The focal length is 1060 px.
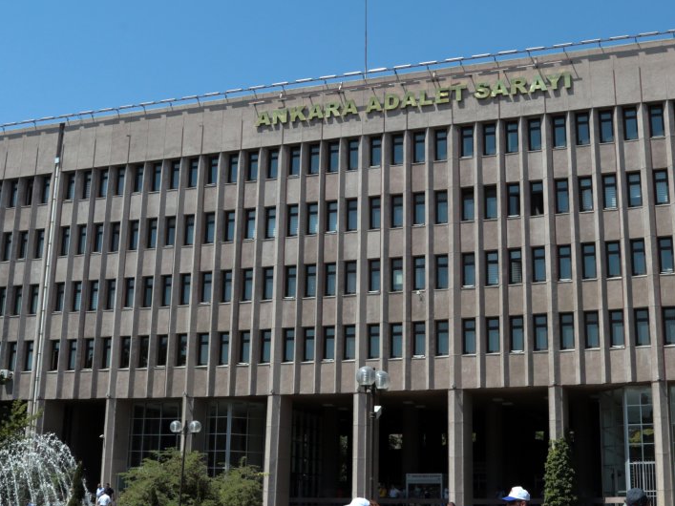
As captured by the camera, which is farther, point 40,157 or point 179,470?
point 40,157

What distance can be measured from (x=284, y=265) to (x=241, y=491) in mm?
13552

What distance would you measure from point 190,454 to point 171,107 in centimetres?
2130

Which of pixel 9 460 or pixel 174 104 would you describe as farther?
pixel 174 104

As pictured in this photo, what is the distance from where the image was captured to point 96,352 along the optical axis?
5614 centimetres

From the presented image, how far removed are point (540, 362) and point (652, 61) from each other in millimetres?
14599

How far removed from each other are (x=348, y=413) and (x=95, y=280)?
51.4 ft

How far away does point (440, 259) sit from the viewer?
5007 centimetres

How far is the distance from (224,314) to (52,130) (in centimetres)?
1568

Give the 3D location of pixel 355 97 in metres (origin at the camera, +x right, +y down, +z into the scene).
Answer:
(0.92, -7.79, 52.98)

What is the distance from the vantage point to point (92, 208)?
58.3m

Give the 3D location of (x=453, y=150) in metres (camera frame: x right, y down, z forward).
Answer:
(5.54, -4.92, 50.46)

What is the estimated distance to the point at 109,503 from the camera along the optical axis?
1769 inches

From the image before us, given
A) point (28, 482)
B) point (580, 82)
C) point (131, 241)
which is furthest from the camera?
point (131, 241)

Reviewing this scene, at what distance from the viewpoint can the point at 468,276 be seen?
49.3 meters

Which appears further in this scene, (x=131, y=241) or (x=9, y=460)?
(x=131, y=241)

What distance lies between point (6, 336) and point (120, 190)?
1000 centimetres

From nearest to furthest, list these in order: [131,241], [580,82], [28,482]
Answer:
[28,482] → [580,82] → [131,241]

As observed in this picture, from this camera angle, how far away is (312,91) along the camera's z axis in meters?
53.9

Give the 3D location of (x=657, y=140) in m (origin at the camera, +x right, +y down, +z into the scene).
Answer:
(14.40, -5.05, 47.09)

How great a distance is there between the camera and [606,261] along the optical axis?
4678cm

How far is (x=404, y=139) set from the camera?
51.9 m

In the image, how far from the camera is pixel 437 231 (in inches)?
1980
